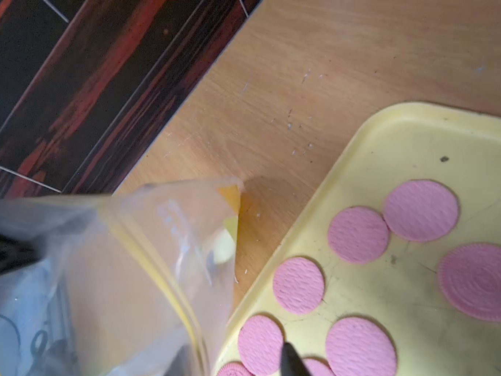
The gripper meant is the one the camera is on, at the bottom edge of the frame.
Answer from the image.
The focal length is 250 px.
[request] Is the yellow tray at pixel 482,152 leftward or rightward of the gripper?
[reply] right
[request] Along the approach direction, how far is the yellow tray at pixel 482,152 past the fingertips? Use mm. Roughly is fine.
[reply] 109 mm
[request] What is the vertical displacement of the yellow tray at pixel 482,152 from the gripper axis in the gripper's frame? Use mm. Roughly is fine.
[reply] 49 mm up
